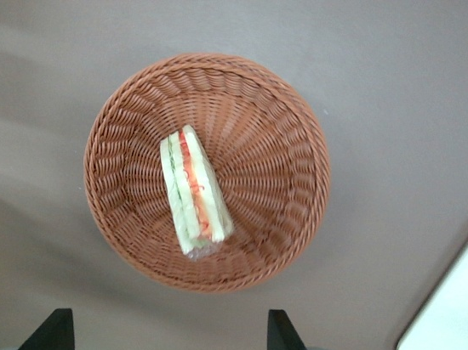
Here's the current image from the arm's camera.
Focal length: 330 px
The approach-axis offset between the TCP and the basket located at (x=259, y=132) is 10.3in.
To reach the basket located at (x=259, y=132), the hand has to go right.
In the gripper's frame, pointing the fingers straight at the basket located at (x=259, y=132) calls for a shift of 3.5in right and 4.1in up.
